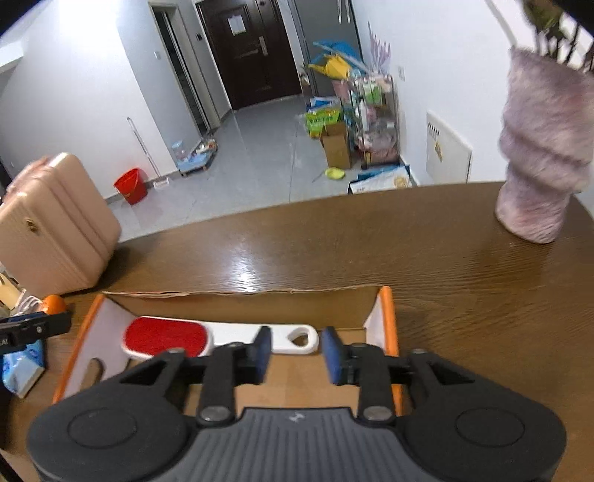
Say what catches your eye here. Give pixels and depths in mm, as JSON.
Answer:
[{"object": "box", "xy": [388, 318], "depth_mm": 182}]

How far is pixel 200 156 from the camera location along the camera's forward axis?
98.58 inches

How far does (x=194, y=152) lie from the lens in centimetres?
258.6

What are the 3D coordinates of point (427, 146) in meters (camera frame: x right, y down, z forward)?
(0.605, -0.567, 1.103)

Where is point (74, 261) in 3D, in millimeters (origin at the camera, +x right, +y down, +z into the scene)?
(-362, -10, 339)

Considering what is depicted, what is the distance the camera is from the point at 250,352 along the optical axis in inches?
3.75

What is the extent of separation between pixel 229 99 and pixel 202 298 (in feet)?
14.860

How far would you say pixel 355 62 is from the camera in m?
1.546

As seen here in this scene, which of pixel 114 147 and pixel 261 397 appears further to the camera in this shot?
pixel 114 147

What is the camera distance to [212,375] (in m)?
0.074

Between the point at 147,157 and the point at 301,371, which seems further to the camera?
the point at 147,157

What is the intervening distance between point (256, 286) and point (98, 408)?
0.277 m

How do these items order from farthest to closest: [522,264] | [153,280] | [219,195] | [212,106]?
[212,106]
[219,195]
[153,280]
[522,264]

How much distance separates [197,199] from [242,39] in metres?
2.976

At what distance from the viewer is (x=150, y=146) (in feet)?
7.235

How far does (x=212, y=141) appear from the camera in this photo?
8.992ft

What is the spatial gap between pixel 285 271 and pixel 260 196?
164.3cm

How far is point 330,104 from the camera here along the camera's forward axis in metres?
2.165
